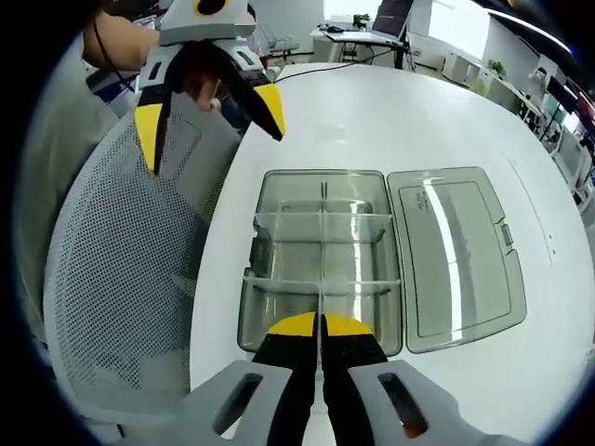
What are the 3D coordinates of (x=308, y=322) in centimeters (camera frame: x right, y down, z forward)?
(-0.3, 5.3, 9.8)

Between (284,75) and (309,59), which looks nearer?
(284,75)

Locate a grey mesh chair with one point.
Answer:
[122,279]

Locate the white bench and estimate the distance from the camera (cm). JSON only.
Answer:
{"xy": [446, 111], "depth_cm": 34.5}

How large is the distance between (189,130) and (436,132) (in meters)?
0.43

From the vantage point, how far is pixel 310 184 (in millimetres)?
200

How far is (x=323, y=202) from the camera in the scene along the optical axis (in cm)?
22.0

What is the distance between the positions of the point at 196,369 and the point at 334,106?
0.47 metres

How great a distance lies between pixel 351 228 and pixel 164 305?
22.3 cm

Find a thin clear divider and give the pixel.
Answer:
[321,307]

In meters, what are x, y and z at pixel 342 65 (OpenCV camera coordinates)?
(0.101, -0.551, 0.500)

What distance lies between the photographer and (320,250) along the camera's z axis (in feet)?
0.64

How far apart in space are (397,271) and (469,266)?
7.0cm

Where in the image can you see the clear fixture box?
(321, 265)

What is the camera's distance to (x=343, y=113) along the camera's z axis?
0.32 m

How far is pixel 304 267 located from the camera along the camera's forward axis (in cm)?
18.7

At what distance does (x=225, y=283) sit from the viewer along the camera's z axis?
0.600 ft

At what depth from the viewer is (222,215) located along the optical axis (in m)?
0.22

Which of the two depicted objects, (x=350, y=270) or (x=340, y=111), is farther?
(x=340, y=111)

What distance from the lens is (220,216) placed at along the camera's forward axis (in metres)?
0.22

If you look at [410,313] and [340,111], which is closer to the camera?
[410,313]
